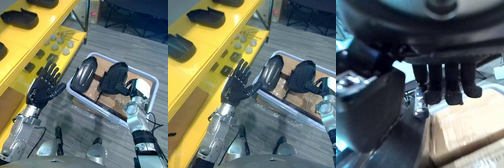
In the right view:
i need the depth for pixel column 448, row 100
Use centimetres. 10.6cm.
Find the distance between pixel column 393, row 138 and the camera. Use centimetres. 8.4cm.
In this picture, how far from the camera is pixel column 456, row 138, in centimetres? 19.9cm.
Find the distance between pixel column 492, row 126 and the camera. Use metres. 0.183m.
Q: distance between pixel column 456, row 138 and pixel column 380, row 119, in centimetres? 18.0cm.
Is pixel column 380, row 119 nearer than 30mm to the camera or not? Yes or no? No.
